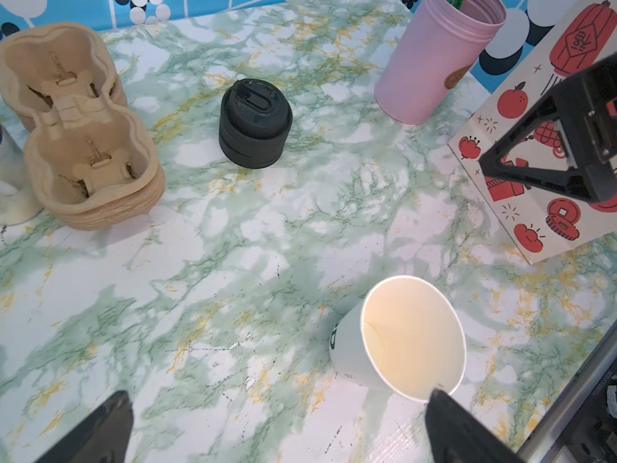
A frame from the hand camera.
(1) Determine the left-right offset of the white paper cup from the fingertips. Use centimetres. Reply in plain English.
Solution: Measured left/right from the fingertips, the white paper cup sits 12.7 centimetres to the right.
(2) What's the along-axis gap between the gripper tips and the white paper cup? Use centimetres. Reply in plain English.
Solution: The gripper's remaining advance to be level with the white paper cup is 16.8 centimetres.
